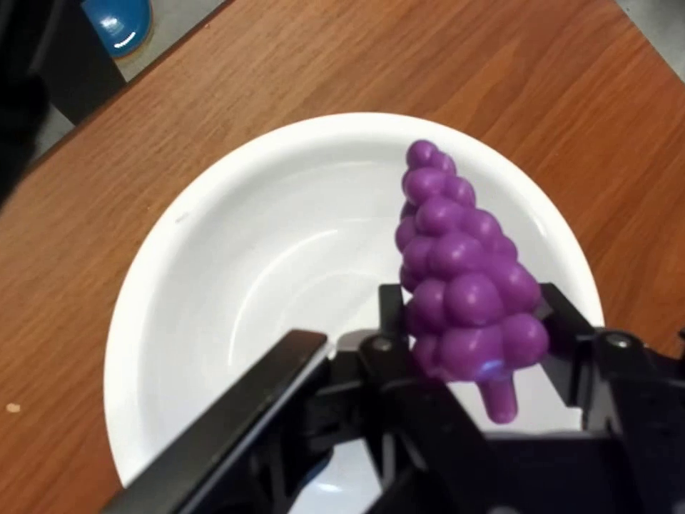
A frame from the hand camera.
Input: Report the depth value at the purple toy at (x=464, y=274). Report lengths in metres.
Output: 0.14m
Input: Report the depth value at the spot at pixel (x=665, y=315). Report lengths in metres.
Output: 0.33m
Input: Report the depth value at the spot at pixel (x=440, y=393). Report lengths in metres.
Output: 0.09m
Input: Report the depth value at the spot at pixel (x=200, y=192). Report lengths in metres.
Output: 0.22m
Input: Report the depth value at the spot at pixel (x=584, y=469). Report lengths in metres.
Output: 0.08m
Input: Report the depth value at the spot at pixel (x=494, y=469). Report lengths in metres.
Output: 0.08m
